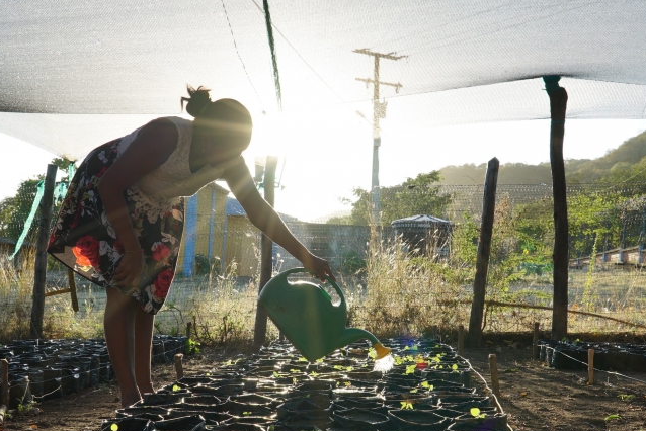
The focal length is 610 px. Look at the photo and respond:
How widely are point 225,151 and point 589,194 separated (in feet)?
18.4

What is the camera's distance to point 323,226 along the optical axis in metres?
8.76

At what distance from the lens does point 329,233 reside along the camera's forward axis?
8473mm

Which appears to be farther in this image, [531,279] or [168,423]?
[531,279]

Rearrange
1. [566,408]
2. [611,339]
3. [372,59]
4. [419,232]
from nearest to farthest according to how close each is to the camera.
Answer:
1. [566,408]
2. [372,59]
3. [611,339]
4. [419,232]

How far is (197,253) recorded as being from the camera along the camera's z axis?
1652cm

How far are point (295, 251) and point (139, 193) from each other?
2.20 feet

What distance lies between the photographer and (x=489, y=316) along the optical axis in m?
6.07

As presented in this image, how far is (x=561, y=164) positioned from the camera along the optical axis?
5426 mm

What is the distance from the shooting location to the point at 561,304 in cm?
550

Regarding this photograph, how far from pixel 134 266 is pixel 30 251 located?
5694 mm

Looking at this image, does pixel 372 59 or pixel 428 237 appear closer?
pixel 372 59

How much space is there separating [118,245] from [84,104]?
270 cm

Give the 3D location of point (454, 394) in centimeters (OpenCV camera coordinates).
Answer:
(58, 79, 263)

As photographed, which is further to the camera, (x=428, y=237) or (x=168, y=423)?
(x=428, y=237)

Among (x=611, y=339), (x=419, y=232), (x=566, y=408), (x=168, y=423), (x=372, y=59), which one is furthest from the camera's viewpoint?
(x=419, y=232)

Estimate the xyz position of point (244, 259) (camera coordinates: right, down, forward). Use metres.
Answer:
(-2.00, 1.14, 15.78)

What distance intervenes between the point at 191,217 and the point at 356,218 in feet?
22.5

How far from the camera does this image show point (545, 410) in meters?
3.36

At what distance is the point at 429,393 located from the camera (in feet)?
8.98

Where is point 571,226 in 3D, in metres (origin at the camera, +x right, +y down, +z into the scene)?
(3.20, 0.14, 7.73)

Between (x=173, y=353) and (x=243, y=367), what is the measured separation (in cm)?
215

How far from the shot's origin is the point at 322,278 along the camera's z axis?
2.62 metres
